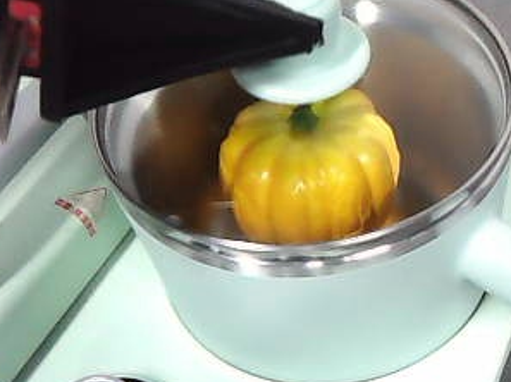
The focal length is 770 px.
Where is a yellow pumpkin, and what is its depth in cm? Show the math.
Location: (310, 171)
Edge pixels: (221, 180), (398, 157)
Span in pixels = sqrt((398 - 221)^2 + (180 - 157)^2) = 178 px
True span ≈ 7.9 cm
Distance = focal length * true span / span in pixels = 770 * 7.9 / 178 = 34.2 cm
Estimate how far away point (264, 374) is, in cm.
32.4
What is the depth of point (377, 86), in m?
0.344
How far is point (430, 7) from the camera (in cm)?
32.1
